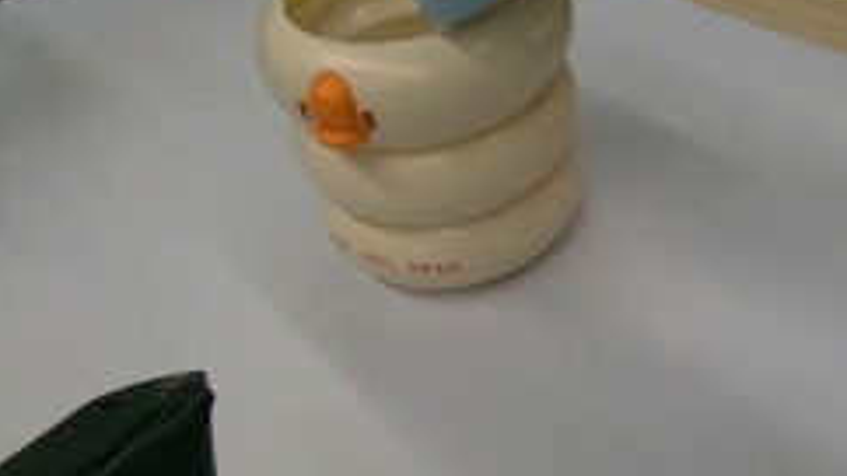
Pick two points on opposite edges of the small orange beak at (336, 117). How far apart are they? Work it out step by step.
Real size ≈ 2.1 cm
Edges: (311, 83), (357, 145)
Size in pixels = sqrt((357 - 311)^2 + (145 - 83)^2) = 77 px
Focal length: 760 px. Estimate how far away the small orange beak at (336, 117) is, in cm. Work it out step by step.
Distance = focal length * real size / size in pixels = 760 * 2.1 / 77 = 20.7 cm
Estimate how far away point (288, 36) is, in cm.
22.5
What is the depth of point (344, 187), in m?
0.25
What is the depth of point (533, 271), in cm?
29.0
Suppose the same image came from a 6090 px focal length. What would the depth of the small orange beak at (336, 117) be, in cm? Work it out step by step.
Distance = focal length * real size / size in pixels = 6090 * 2.1 / 77 = 166.1 cm
